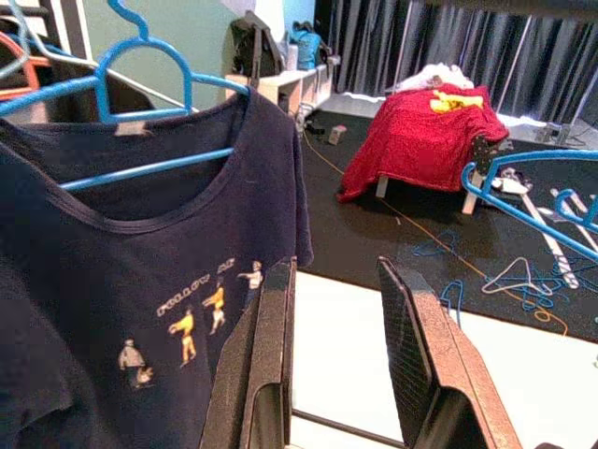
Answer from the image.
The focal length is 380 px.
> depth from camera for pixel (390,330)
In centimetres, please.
9.0 centimetres
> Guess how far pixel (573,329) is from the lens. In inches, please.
44.6 inches
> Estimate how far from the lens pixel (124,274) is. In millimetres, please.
291 millimetres
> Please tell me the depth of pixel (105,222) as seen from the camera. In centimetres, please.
26.7 centimetres
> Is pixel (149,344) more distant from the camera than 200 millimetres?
Yes
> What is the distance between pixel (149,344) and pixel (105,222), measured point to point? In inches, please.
5.2 inches
